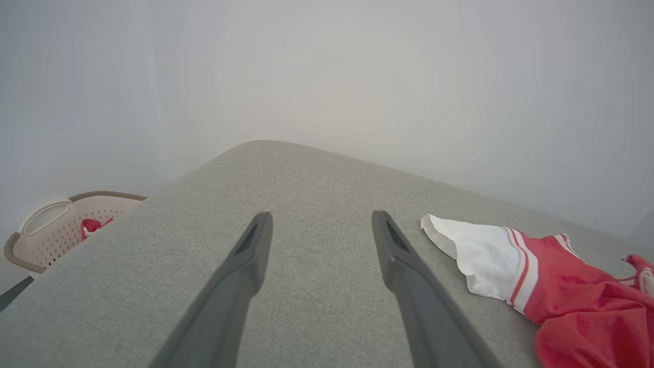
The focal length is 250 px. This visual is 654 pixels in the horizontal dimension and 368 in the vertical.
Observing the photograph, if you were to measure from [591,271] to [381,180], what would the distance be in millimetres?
271

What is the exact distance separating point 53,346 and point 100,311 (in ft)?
0.115

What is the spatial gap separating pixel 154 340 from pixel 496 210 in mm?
456

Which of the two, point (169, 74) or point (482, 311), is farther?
point (169, 74)

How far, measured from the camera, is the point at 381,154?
2.102 feet

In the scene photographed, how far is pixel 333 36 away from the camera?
535 mm

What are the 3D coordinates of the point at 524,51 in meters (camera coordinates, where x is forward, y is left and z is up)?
(0.477, -0.393, 0.247)

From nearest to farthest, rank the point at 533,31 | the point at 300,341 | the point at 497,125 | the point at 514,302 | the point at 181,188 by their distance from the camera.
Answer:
the point at 300,341
the point at 514,302
the point at 181,188
the point at 533,31
the point at 497,125

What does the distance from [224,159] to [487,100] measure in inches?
21.64

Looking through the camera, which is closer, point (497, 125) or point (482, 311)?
point (482, 311)

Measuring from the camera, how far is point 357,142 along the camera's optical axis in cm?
64.0

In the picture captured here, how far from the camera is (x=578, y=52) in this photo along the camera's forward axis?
460 millimetres

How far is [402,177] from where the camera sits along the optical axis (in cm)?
45.2

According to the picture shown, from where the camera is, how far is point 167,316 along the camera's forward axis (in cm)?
19.9

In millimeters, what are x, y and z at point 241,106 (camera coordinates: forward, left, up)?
(668, 221, 188)

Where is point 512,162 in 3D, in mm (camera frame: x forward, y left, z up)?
(585, -445, 32)

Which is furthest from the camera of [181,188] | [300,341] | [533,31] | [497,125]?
[497,125]

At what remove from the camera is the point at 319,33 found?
54.0 cm

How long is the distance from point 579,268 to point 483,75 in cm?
41.2

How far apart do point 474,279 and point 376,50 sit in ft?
1.530

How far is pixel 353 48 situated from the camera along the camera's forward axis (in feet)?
1.765

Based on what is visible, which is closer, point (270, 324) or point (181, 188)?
point (270, 324)

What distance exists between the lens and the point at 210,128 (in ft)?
2.382
